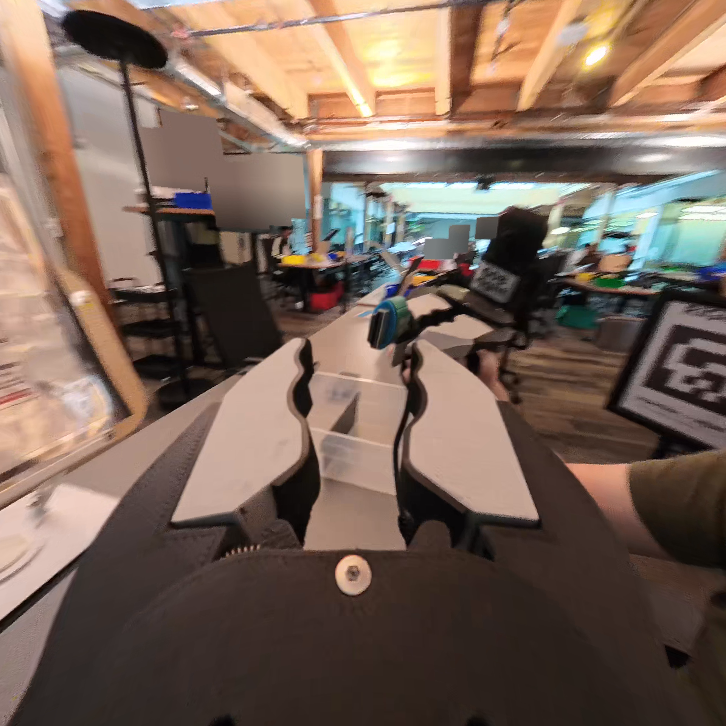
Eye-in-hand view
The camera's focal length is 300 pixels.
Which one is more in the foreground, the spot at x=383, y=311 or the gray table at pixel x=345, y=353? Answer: the spot at x=383, y=311
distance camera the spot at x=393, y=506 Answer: 48 centimetres
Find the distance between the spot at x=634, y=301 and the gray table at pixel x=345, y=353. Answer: 486 centimetres
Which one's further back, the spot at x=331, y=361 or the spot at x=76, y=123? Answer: the spot at x=76, y=123
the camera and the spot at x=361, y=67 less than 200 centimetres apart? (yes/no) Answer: no
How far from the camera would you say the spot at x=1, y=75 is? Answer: 297 centimetres
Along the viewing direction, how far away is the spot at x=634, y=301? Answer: 415 centimetres
